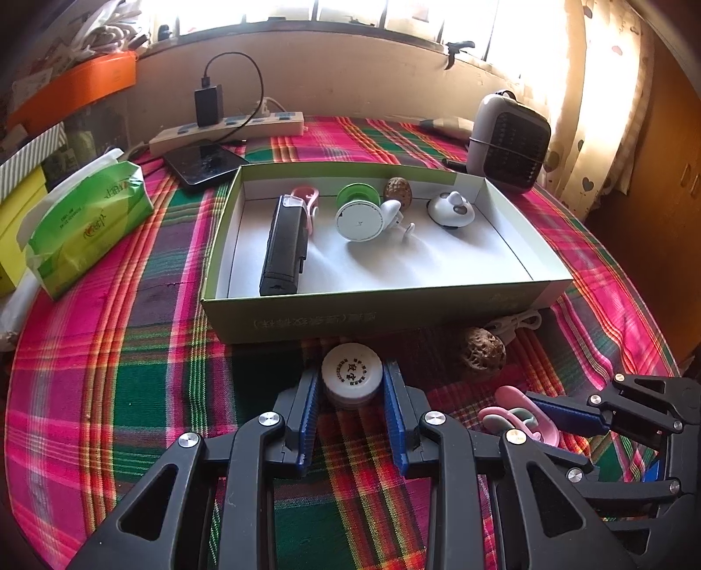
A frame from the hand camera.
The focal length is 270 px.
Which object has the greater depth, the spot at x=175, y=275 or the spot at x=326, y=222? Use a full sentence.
Between the spot at x=175, y=275 and the spot at x=326, y=222, the more distant from the lens is the spot at x=326, y=222.
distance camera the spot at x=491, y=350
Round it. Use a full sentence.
The spot at x=491, y=350 appears at a camera distance of 12 cm.
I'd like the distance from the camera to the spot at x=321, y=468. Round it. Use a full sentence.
Along the camera's viewing axis, the spot at x=321, y=468 is 10 cm out.
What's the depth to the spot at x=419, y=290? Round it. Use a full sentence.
The camera sees the spot at x=419, y=290 at a depth of 12 cm.
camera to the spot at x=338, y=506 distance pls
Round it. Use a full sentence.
The estimated depth of the spot at x=338, y=506 from the camera is 9 cm.
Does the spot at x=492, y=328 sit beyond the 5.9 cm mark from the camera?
yes
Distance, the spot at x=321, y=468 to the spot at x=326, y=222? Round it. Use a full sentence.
The segment joining the spot at x=321, y=468 and the spot at x=326, y=222 has a length of 17 cm.
